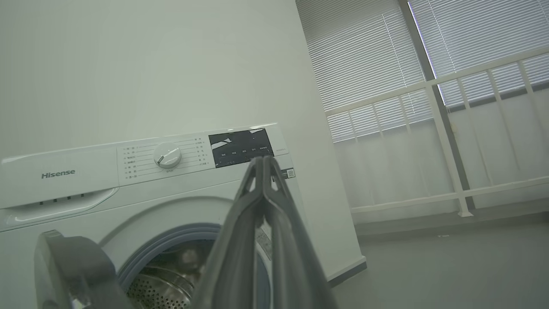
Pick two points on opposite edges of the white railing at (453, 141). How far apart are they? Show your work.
Physical span ≈ 80.0 cm
Endpoints: (435, 79), (469, 196)
Span in pixels = sqrt((469 - 435)^2 + (196 - 79)^2) = 122 px
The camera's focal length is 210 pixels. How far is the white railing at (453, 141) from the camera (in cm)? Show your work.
Distance = focal length * physical span / span in pixels = 210 * 80.0 / 122 = 137.7 cm
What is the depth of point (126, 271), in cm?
40.9
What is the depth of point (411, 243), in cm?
137.5
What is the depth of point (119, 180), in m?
0.411
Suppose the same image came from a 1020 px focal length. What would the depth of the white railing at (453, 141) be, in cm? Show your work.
Distance = focal length * physical span / span in pixels = 1020 * 80.0 / 122 = 668.9 cm
